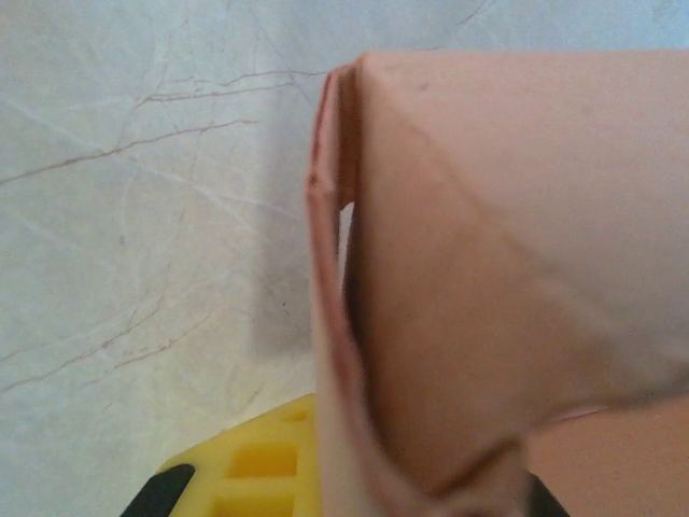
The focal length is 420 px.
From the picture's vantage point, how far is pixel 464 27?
0.111 metres

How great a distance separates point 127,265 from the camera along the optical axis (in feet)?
0.248

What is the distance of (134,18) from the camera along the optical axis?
7.1 cm

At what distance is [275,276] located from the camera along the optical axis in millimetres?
92

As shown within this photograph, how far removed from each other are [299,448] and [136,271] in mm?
43

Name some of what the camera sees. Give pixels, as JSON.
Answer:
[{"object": "doubled wall", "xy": [484, 269]}]

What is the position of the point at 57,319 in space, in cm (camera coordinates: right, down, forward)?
(-4.8, 1.0, 7.1)

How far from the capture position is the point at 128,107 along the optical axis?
0.072 meters

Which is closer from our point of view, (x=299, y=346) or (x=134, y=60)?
(x=134, y=60)

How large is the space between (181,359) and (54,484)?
29 mm

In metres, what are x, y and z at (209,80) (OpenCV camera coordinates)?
(-0.024, -0.034, 0.079)

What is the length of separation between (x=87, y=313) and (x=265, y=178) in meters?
0.041

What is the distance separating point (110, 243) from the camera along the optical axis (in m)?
0.074

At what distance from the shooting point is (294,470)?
2.69 inches

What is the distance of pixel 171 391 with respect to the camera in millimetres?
83

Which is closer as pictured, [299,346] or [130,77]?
[130,77]

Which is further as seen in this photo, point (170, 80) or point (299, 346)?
point (299, 346)
